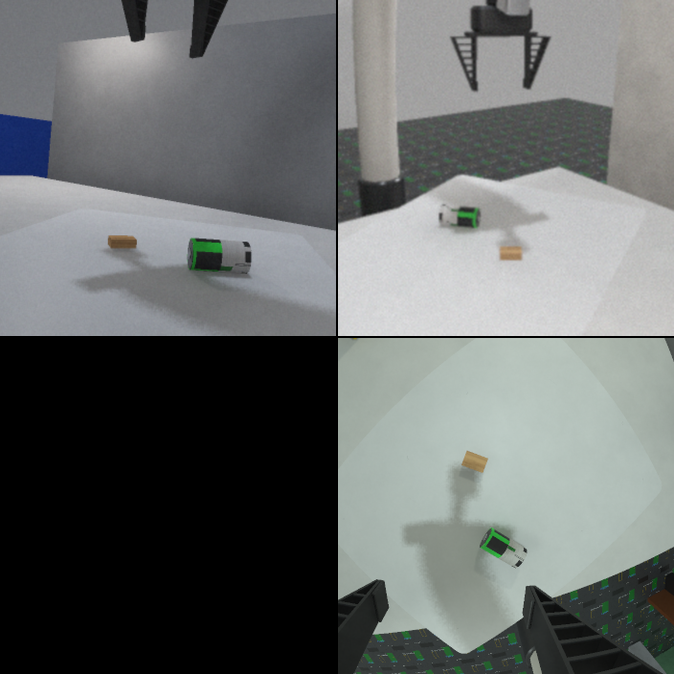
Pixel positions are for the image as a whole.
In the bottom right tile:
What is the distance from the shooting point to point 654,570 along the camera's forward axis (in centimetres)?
151.0

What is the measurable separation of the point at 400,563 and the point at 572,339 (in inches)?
17.91

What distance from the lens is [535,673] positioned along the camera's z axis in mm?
332

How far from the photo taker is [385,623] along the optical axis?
0.35 metres

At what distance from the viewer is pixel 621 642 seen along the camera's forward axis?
5.320 ft

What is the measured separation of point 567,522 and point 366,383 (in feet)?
1.24

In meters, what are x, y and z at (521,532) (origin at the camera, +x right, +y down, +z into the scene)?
(0.023, 0.038, 0.346)

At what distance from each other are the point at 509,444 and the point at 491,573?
19.5cm

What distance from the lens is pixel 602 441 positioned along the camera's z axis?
0.34m

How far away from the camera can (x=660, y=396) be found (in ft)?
1.10

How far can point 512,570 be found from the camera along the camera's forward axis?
35.6 centimetres

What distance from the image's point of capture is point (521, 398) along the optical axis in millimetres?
310

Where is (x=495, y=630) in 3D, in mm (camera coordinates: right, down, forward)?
(-15, 223, 376)

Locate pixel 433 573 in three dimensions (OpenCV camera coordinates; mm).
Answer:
(-113, 105, 341)

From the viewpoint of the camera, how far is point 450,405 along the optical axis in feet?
0.98
